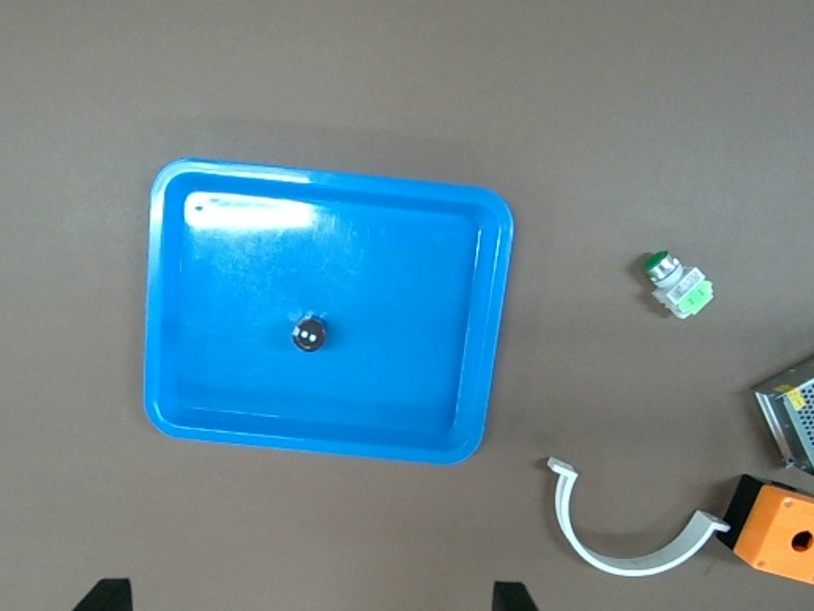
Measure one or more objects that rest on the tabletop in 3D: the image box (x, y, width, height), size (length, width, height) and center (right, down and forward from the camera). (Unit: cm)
- blue plastic tray: [145, 159, 369, 305]; [33.0, 26.0, 2.9]; [-8.1, 1.0, 58.8] cm

